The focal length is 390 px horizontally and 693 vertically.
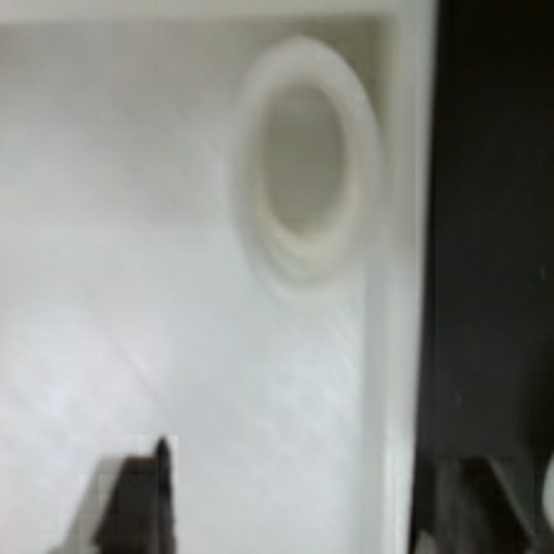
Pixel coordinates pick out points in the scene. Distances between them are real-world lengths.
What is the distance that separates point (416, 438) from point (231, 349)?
6.3cm

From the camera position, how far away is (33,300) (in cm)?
12.5

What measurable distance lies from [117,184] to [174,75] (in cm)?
2.6

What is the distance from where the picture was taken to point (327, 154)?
11.2cm

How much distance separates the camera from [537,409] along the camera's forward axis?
125 mm

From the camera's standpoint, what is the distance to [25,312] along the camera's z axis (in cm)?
12.6

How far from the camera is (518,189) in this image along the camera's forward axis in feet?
0.366

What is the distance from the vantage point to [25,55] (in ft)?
0.361

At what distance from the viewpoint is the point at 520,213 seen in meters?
0.113

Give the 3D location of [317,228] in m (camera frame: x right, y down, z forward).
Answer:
(0.011, -0.007, 0.116)

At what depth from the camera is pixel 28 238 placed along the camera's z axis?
0.396 ft

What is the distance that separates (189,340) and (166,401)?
1.5 centimetres

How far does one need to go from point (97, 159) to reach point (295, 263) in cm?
6.1

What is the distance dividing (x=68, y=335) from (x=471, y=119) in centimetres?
12.7

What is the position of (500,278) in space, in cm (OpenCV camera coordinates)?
(6.5, 0.1, 11.7)

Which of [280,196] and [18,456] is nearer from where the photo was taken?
[280,196]

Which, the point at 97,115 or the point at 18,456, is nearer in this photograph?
the point at 97,115

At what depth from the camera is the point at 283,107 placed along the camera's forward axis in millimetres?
109

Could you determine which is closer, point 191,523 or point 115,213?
point 115,213

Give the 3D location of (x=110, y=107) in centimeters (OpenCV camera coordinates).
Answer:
(-4.9, -2.6, 11.2)
